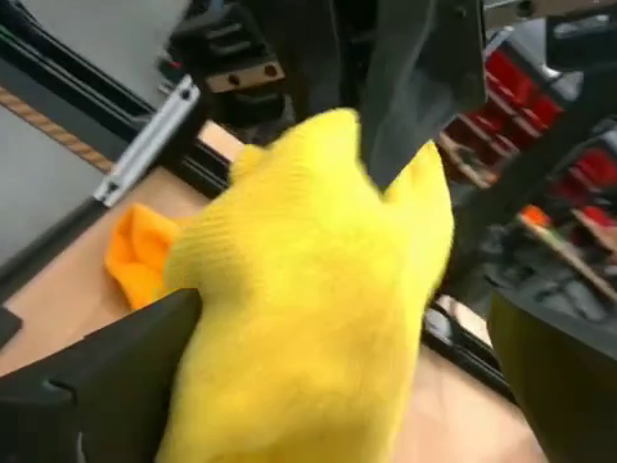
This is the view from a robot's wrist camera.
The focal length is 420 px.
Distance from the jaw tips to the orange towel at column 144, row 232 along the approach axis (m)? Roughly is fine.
0.22 m
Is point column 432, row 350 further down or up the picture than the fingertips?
down
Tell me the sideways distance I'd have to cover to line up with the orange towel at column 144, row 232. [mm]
144 mm left
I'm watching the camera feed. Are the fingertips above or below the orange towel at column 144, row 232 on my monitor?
below
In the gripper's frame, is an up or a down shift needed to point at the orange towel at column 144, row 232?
down
